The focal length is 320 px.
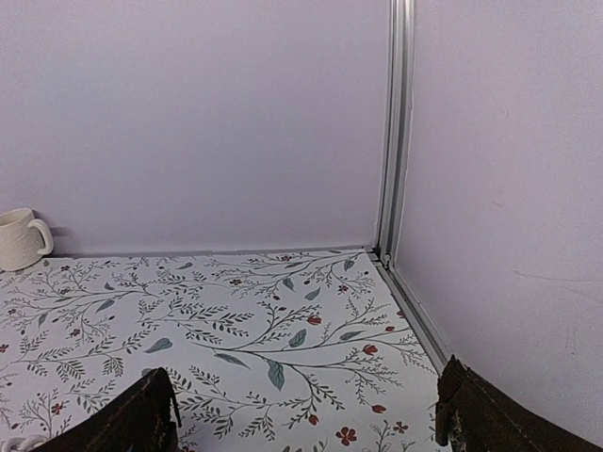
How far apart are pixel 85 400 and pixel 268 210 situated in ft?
1.233

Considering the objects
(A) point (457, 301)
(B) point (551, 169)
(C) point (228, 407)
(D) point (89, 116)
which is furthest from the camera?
(D) point (89, 116)

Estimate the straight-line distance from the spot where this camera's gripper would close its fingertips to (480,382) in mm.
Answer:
53

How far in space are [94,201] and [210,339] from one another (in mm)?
336

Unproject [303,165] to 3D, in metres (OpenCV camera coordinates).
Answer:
(0.001, -0.091, 0.490)

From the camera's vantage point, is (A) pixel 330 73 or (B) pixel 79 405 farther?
(A) pixel 330 73

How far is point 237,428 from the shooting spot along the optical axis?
0.219m

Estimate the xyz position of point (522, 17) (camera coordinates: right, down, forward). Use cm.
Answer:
(18.8, -17.8, 19.1)

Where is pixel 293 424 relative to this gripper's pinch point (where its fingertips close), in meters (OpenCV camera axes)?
(-0.009, 0.110, 0.133)

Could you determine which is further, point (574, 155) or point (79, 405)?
point (79, 405)

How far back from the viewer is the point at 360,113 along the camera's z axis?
46.9 cm

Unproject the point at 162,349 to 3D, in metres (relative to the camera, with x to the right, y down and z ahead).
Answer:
(-0.146, 0.131, 0.296)

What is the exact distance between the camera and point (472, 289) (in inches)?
11.89

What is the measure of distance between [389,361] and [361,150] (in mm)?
322

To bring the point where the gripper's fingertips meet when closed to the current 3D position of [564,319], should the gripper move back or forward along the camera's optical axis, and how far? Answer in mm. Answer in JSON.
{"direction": "forward", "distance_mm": 83}

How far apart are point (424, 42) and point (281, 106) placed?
228mm

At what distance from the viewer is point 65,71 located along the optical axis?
0.375 m

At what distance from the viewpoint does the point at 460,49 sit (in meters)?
0.296

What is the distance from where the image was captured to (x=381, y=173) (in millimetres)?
510

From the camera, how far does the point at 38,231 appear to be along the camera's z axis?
430 millimetres

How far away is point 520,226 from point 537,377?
12.9 centimetres

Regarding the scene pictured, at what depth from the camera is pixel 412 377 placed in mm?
269

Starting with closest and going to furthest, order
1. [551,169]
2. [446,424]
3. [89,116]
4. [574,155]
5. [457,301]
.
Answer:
[446,424] < [574,155] < [551,169] < [457,301] < [89,116]

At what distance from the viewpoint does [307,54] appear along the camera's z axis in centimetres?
42.4

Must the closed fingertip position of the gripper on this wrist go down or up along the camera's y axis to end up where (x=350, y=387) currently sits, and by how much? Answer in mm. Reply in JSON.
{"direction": "down", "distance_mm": 95}

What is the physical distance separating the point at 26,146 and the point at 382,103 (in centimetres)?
61.3

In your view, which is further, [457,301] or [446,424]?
[457,301]
